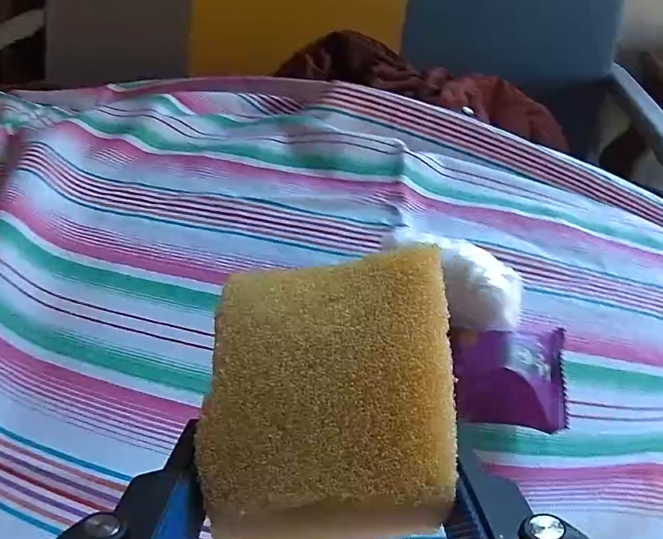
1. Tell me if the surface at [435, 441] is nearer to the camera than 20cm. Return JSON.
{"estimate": true}
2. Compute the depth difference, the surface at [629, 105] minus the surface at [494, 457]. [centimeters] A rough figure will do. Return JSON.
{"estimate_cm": 45}
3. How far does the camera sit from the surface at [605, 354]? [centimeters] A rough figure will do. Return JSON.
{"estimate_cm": 23}
